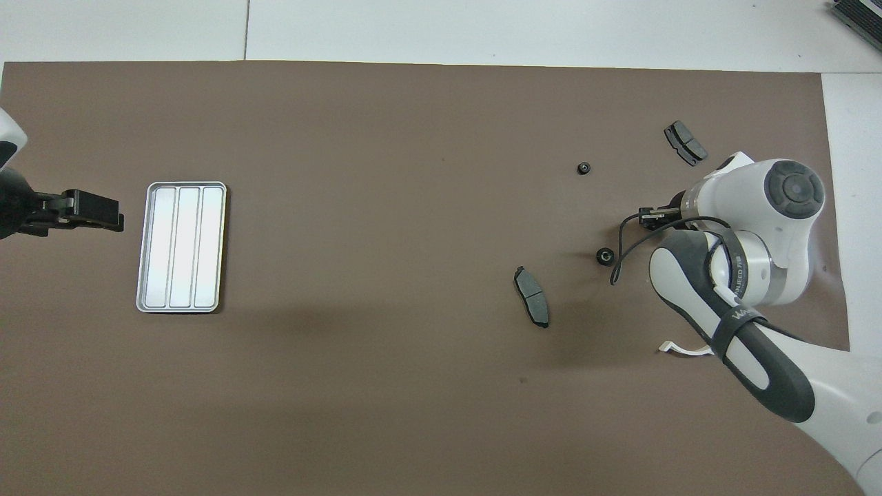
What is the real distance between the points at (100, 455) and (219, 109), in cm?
65.5
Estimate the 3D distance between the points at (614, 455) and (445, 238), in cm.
49.0
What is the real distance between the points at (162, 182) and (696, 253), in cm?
90.1
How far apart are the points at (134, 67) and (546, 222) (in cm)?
85.9
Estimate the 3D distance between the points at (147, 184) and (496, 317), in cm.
70.1
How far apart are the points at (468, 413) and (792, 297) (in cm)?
52.0
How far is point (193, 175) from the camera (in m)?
0.89
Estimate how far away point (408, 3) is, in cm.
95.6
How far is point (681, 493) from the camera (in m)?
0.82
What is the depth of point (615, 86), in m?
0.93
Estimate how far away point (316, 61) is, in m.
0.93
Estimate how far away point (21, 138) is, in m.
0.41
